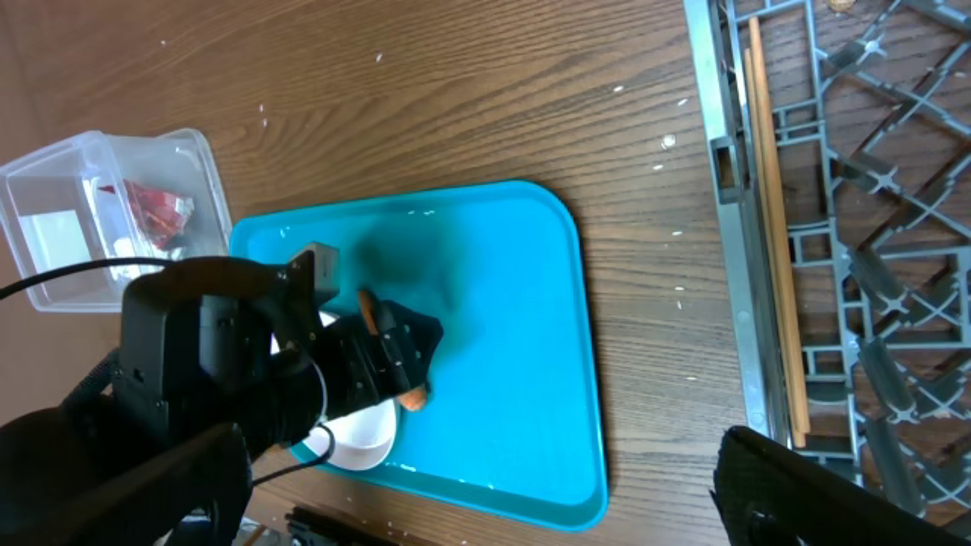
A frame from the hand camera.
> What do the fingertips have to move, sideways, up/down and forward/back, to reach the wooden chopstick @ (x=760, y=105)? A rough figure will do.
right: 0.15 m, up: 0.04 m, forward: 0.21 m
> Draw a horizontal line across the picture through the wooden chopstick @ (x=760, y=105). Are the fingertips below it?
yes
